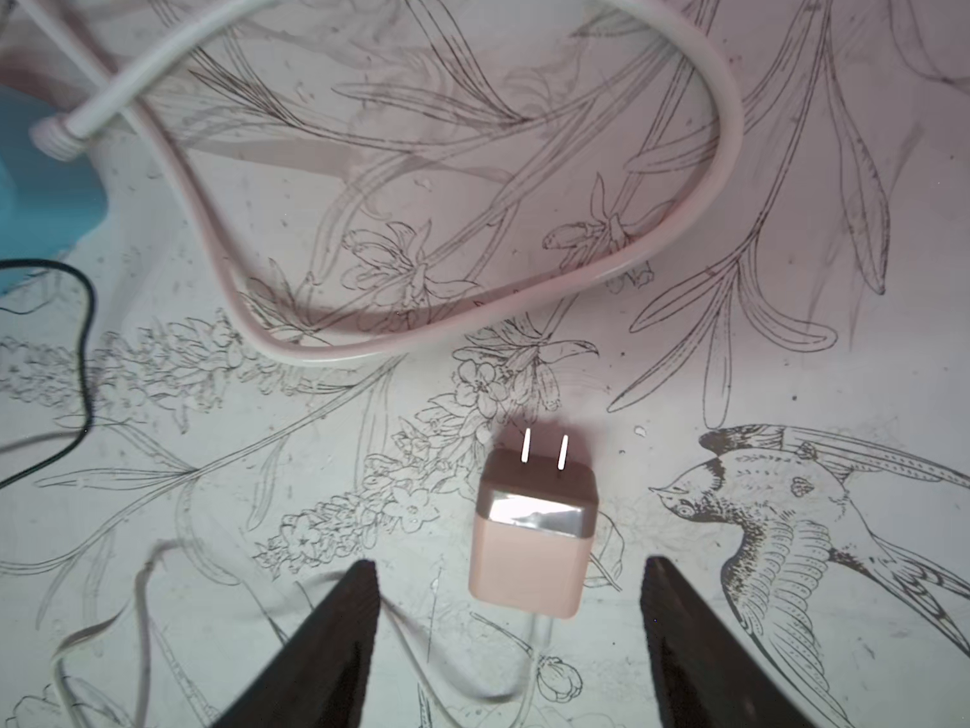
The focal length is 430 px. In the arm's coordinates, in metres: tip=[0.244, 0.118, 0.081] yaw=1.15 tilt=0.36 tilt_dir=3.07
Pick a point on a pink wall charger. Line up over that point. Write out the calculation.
Pink wall charger: at (533, 539)
Spot straight below the gripper: (531, 479)
Error right in the image ≈ 0.001 m
Error up in the image ≈ -0.018 m
Image right, in the arm's axes = (cos(yaw), sin(yaw)) = (cos(1.15), sin(1.15)) = (0.408, 0.913)
Image up, in the arm's axes = (-sin(yaw), cos(yaw)) = (-0.913, 0.408)
Move = error right * image right + error up * image up = 0.001 * (0.408, 0.913) + (-0.018) * (-0.913, 0.408) = (0.017, -0.006) m
New position = tip + move = (0.244, 0.118) + (0.017, -0.006) = (0.261, 0.112) m
Length of the move = sqrt(0.017^2 + (-0.006)^2) = 0.018 m
Lined up before the move (within 0.02 m)? 0.018 < 0.02, so yes
